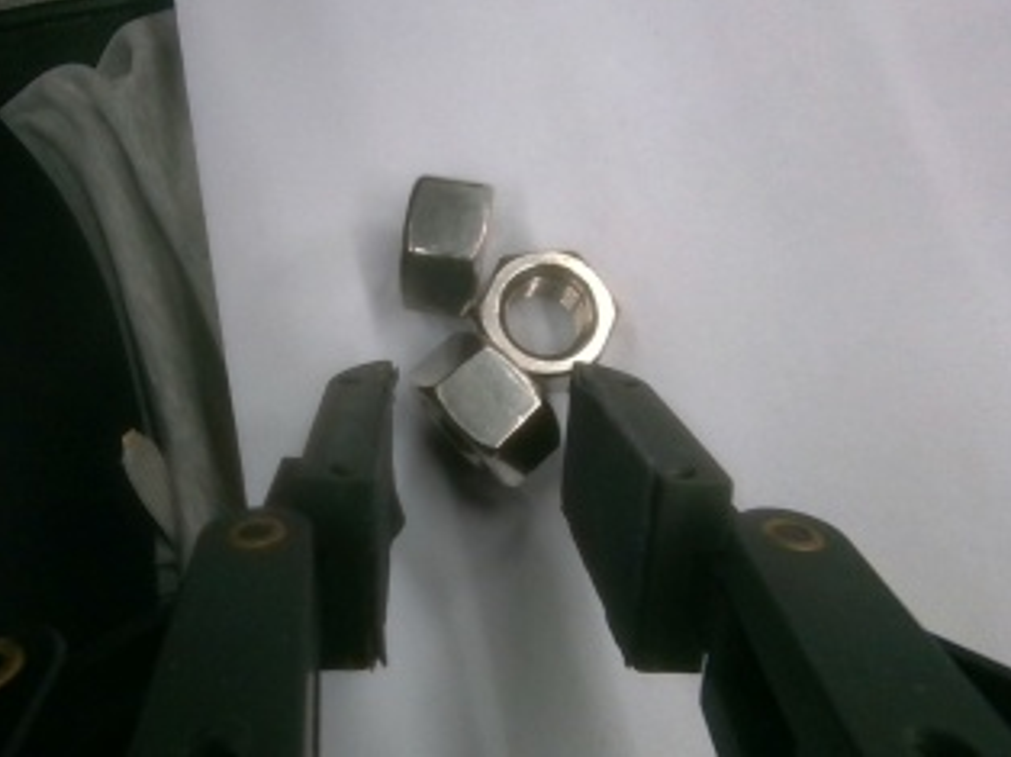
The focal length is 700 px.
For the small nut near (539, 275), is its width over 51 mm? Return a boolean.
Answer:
false
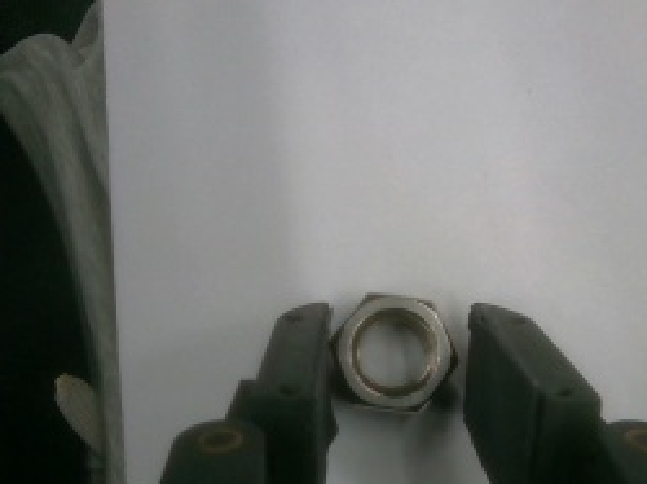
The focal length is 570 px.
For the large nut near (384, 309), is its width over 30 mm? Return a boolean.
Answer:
false
